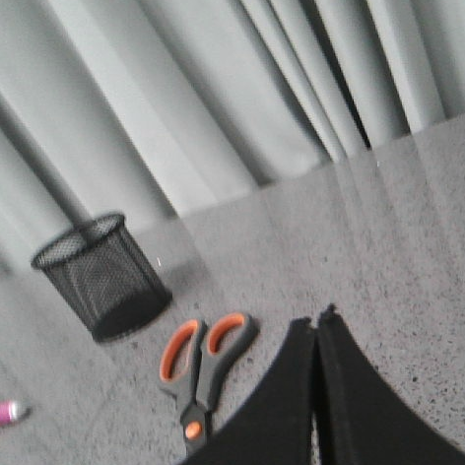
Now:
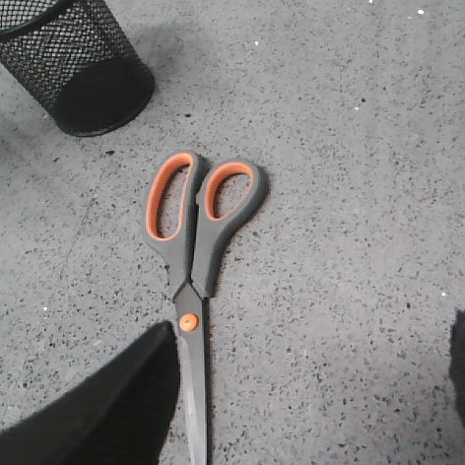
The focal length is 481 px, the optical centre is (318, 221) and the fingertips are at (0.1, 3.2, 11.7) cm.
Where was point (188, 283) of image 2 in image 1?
[194, 404]
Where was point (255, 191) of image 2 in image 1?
[246, 328]
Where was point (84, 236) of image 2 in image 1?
[108, 405]
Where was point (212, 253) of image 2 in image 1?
[212, 376]
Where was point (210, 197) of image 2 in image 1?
[211, 343]
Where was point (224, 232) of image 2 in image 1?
[222, 360]
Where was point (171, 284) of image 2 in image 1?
[179, 406]
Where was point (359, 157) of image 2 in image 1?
[326, 289]
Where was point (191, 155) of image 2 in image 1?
[196, 320]
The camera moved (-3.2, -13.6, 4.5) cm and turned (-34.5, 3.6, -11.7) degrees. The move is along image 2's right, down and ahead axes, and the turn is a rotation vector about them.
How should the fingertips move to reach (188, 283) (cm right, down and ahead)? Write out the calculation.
Same point in image 1: (194, 404)
Lens distortion: small
With the camera's turn undone = (194, 404) rotated by (34.5, -3.6, 11.7) degrees = (160, 74)
Disparity in y = 74 − 283 = -209 px
Pixels from centre = 74 − 221 = -147 px
Depth = (focal length × move down − pixels from centre × move ahead) / disparity = (481 × (-13.6) − (-147) × 4.5) / (-209) = (-6541.6 − (-661.5)) / (-209) = -5880.1 / (-209) = 28.1 cm
Right of the camera = (x − centre x) × depth / focal length = (188 − 318) × 28.1 / 481 = -7.6 cm
Down from the camera = (y − centre y) × depth / focal length = (283 − 221) × 28.1 / 481 = 3.6 cm
Offset = (right, down, depth) − fingertips = (-7.6, 3.6, 28.1) − (0.1, 3.2, 11.7) = (-7.7, 0.4, 16.4) cm
Would closing now pinch that exact spot? no
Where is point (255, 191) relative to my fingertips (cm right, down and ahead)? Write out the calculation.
Same point in image 1: (246, 328)
Lens distortion: small
With the camera's turn undone = (246, 328) rotated by (34.5, -3.6, 11.7) degrees = (219, 6)
Disparity in y = 6 − 191 = -185 px
Pixels from centre = 6 − 221 = -215 px
Depth = (focal length × move down − pixels from centre × move ahead) / disparity = (481 × (-13.6) − (-215) × 4.5) / (-185) = (-6541.6 − (-967.5)) / (-185) = -5574.1 / (-185) = 30.1 cm
Right of the camera = (x − centre x) × depth / focal length = (255 − 318) × 30.1 / 481 = -3.9 cm
Down from the camera = (y − centre y) × depth / focal length = (191 − 221) × 30.1 / 481 = -1.9 cm
Offset = (right, down, depth) − fingertips = (-3.9, -1.9, 30.1) − (0.1, 3.2, 11.7) = (-4.0, -5.1, 18.4) cm
Would closing now pinch that exact spot? no
